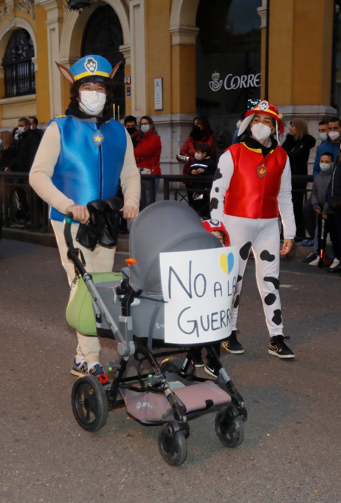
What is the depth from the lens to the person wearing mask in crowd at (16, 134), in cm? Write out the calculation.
Opposite edges: (14, 127), (17, 141)
Actual size across the view ≈ 33.3 cm
Size in pixels = √((17 - 14)² + (141 - 127)²) = 14 px
Focal length ≈ 600 px
Depth = focal length × actual size / size in pixels = 600 × 33.3 / 14 = 1427.1 cm
